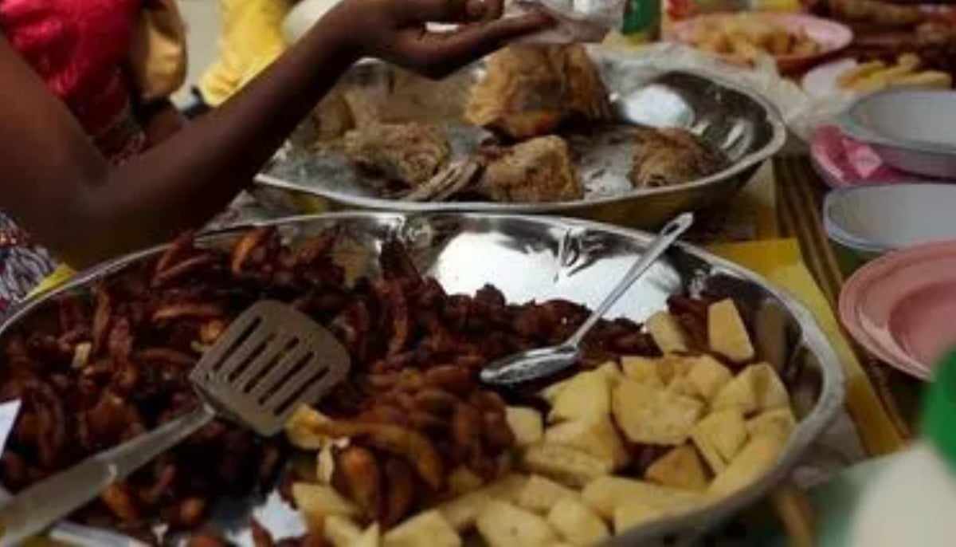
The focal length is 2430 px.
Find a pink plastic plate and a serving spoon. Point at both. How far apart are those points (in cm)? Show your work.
Pink plastic plate: at (790, 23), depth ≈ 281.7 cm
Serving spoon: at (573, 344), depth ≈ 187.5 cm
Gap in the image plane ≈ 45.0 cm
Depth gap = 281.7 − 187.5 = 94.2 cm
Straight-line distance = √(gap in the image plane² + depth gap²) = √(45.0² + 94.2²) = 104.4 cm
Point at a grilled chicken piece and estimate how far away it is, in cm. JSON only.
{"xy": [537, 91], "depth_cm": 238.1}
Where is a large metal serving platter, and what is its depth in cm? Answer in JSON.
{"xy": [601, 158], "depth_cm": 234.5}
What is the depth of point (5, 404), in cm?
180.5
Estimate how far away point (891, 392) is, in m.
1.908
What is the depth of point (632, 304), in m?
1.985
